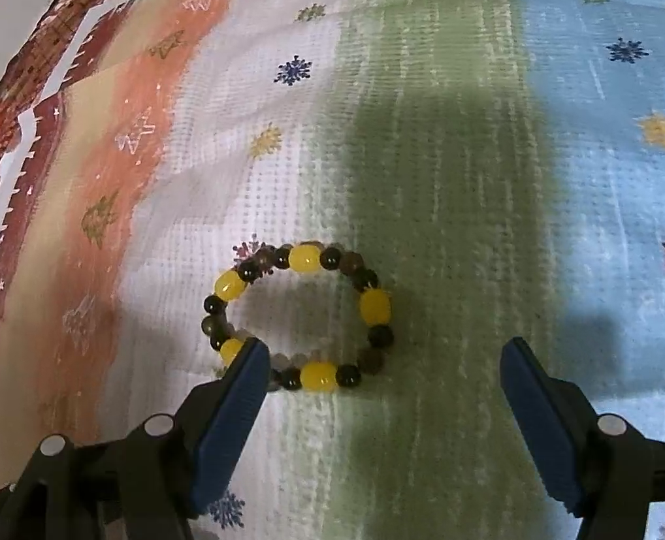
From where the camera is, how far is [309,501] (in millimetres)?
141

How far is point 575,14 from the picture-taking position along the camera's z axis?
163 millimetres

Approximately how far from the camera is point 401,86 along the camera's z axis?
0.185 metres

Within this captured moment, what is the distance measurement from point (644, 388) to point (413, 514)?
0.097 meters

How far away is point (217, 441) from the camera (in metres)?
0.081

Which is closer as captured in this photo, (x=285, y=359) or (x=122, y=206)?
(x=285, y=359)

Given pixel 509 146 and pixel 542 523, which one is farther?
pixel 509 146

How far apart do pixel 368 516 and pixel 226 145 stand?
19.5cm

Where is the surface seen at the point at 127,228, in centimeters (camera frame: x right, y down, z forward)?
(-12.7, -2.3, 22.3)

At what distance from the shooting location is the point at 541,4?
0.173 m

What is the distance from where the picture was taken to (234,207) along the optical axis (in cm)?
19.5

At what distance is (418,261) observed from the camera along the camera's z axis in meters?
0.156

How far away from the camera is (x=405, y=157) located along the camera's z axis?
171mm

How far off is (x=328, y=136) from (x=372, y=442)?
0.140 meters

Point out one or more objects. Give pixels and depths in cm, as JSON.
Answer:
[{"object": "striped cloth", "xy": [616, 162], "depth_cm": 13.4}]

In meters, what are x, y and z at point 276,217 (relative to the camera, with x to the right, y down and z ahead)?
(-0.026, -0.024, 0.185)

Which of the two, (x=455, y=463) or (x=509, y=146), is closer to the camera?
(x=455, y=463)

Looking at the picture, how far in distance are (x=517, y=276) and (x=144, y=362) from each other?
0.181 meters
